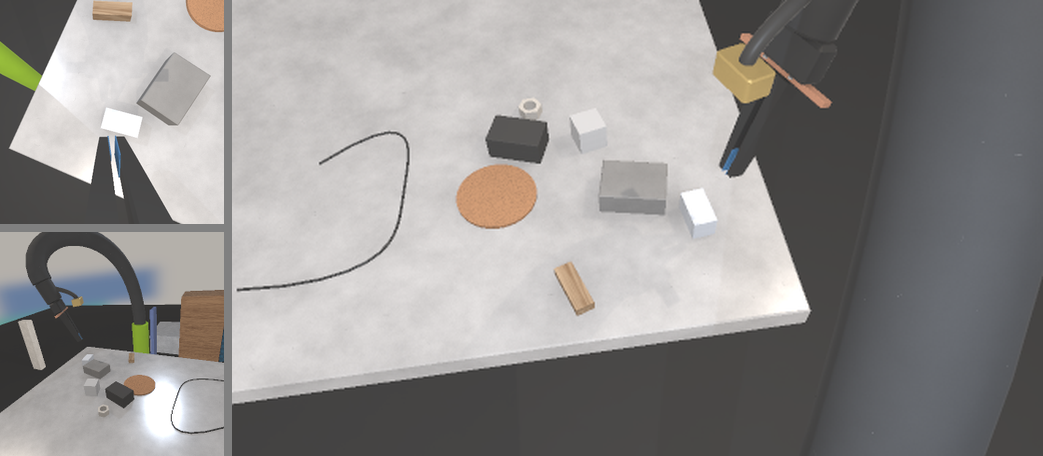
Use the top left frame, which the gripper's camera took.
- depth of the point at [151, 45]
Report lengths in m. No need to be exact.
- Estimated at 0.23m.
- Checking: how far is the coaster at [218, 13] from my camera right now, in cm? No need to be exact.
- Approximately 23cm.
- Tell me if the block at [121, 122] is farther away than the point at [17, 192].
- no
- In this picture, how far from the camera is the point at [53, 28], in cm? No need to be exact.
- I'd say 105cm.
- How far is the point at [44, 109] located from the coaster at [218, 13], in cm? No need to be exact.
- 29cm
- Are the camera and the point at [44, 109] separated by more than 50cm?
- no
